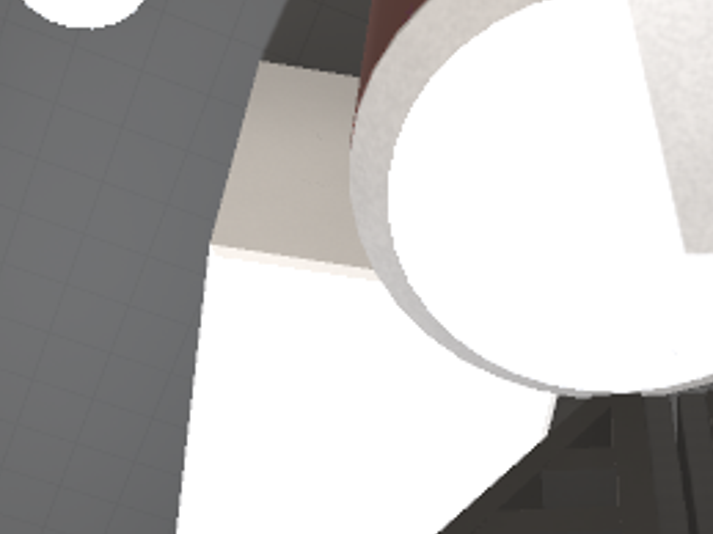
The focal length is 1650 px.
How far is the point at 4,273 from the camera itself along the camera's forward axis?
32.9 cm

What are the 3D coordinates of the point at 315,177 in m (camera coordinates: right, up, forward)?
(-0.007, 0.014, 0.267)

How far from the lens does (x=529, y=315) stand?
163 millimetres

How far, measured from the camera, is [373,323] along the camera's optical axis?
25.1 centimetres

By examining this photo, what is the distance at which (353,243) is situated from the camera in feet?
0.827

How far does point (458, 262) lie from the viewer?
16.1 cm

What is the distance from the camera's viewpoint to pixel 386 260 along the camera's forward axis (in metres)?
0.163

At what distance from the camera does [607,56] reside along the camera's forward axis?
0.147 m

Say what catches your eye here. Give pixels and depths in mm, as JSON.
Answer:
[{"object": "block", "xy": [309, 414], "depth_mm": 261}, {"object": "can", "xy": [607, 70], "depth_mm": 148}]

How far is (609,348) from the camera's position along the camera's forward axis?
0.165 metres

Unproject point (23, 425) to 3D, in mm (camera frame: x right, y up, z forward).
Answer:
(-69, -33, 349)
